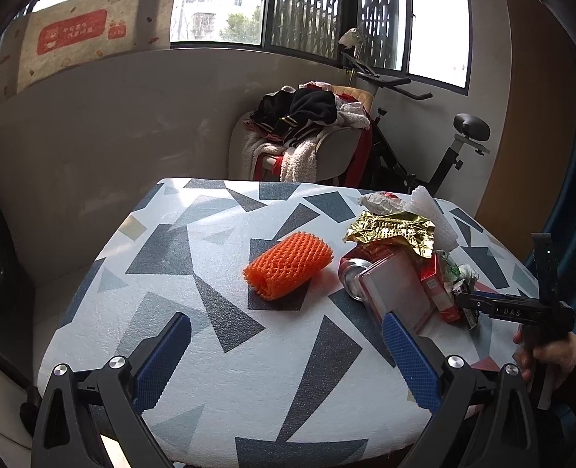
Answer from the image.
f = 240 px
The surface at column 144, row 199 to the surface at column 181, row 213, how far? Use mm. Just the number.
Answer: 125
For this image, determine the depth of the surface at column 144, row 199. Use mm. Just the number.
Answer: 467
What margin of depth does the surface at column 168, row 99 have over the surface at column 181, row 213? Use mm. Just the number.
Answer: 425
What depth would a depth sensor at the camera report for the surface at column 394, row 239? Use mm. Just the number.
Answer: 287
What's the distance from my viewpoint to the surface at column 291, row 64? Use mm. Just the number.
Answer: 1154
What's the camera's distance to the surface at column 462, row 344? Use mm. Just the number.
Answer: 227
